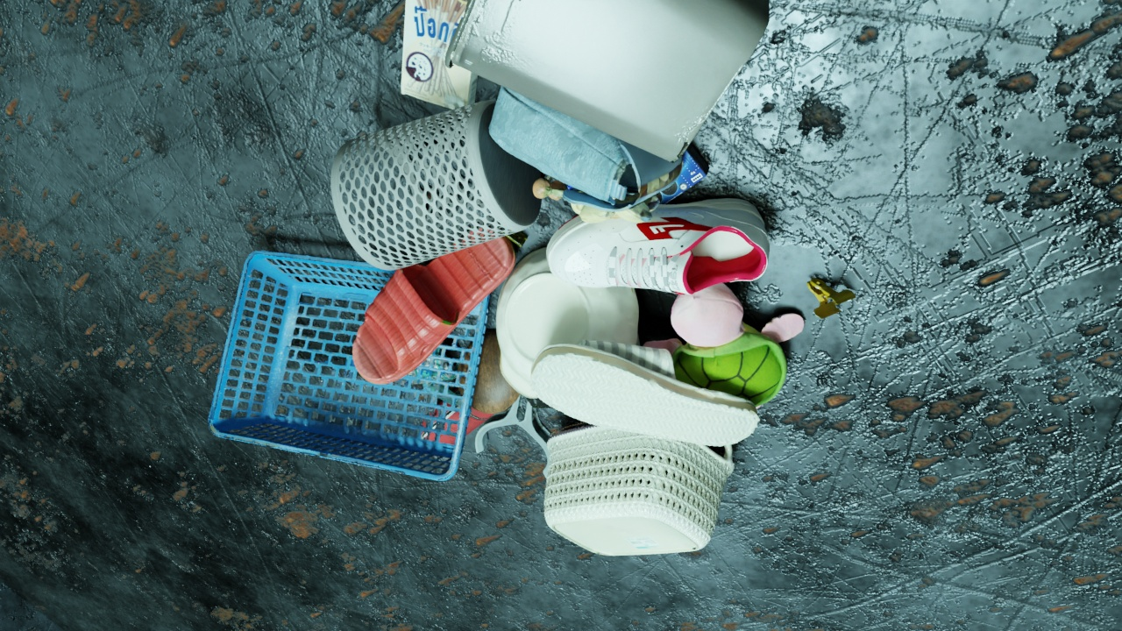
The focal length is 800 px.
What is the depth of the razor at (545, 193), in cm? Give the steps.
Edge pixels: (548, 180), (512, 243)
True size across the line of sight ≈ 8.7 cm
Apparent size = √((548 − 512)² + (243 − 180)²) = 73 px
Distance from the camera = focal length × true size / apparent size = 800 × 8.7 / 73 = 95.3 cm
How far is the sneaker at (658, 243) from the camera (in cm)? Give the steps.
Edge pixels: (548, 267), (769, 238)
True size across the line of sight ≈ 23.5 cm
Apparent size = √((769 − 548)² + (267 − 238)²) = 223 px
Distance from the camera = focal length × true size / apparent size = 800 × 23.5 / 223 = 84.3 cm
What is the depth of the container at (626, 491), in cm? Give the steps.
Edge pixels: (543, 472), (731, 472)
True size across the line of sight ≈ 24.6 cm
Apparent size = 731 − 543 = 188 px
Distance from the camera = focal length × true size / apparent size = 800 × 24.6 / 188 = 104.7 cm
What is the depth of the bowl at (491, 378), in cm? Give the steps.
Edge pixels: (493, 331), (478, 411)
True size across the line of sight ≈ 11.0 cm
Apparent size = √((493 − 478)² + (411 − 331)²) = 81 px
Distance from the camera = focal length × true size / apparent size = 800 × 11.0 / 81 = 108.6 cm
